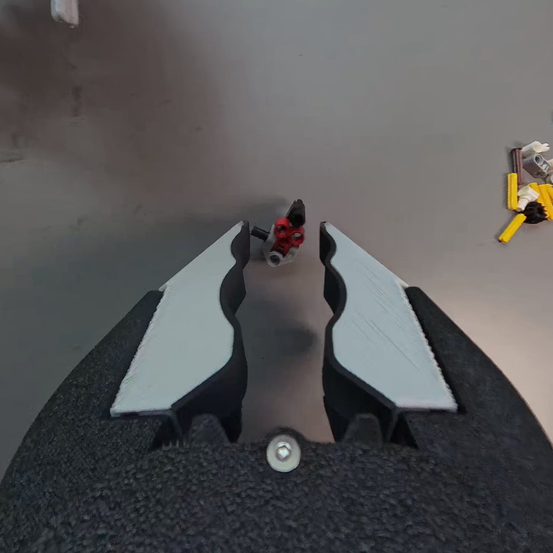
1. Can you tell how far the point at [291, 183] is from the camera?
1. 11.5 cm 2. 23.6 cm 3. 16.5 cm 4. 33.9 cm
3. 16.5 cm
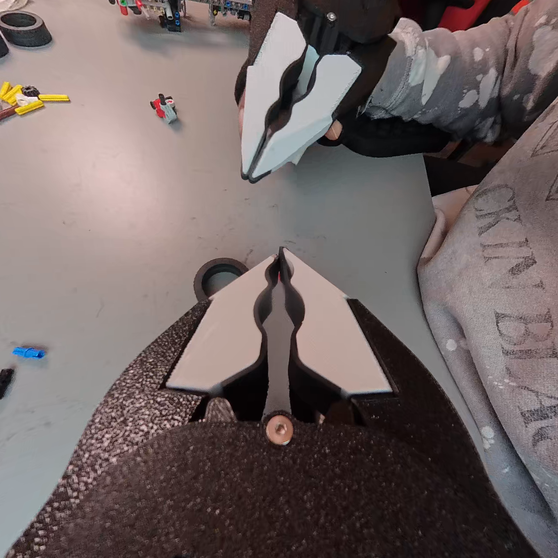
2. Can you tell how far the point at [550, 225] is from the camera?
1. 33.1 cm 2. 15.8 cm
2. 15.8 cm
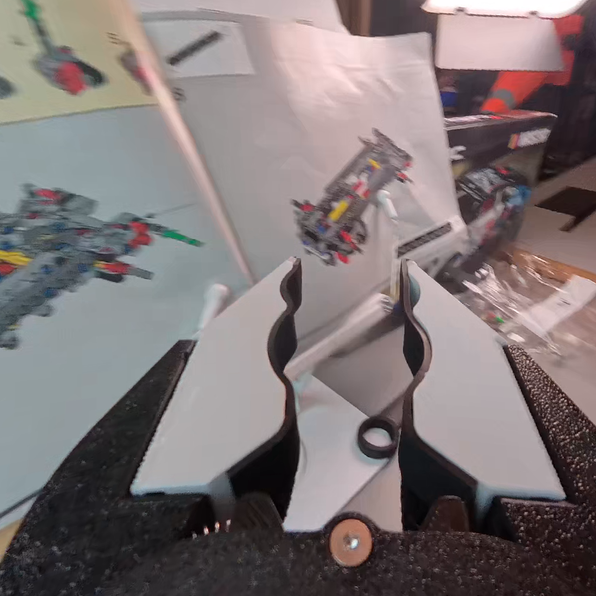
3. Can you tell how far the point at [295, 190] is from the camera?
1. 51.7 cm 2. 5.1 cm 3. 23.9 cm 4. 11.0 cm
3. 23.9 cm
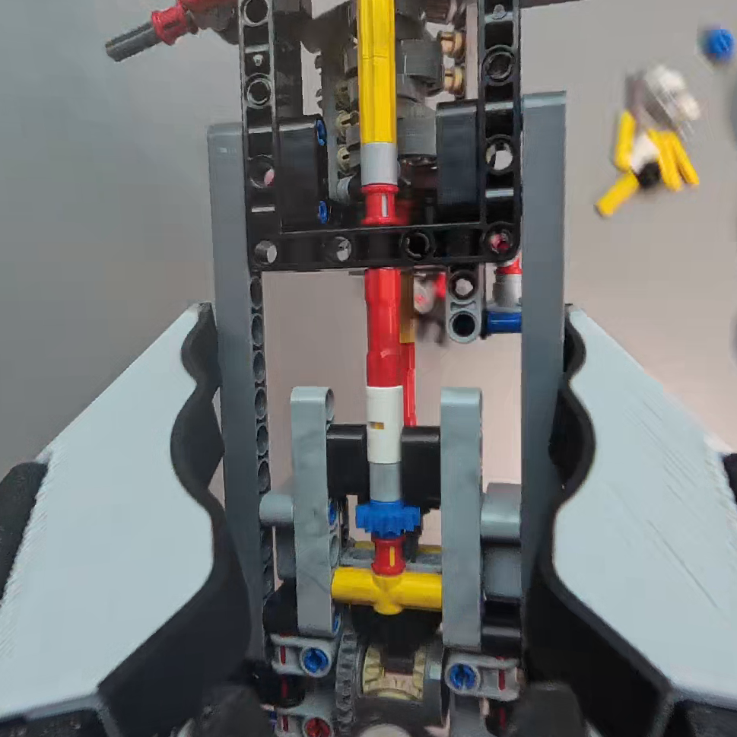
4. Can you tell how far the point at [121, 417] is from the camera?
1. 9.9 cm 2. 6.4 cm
1. 9.9 cm
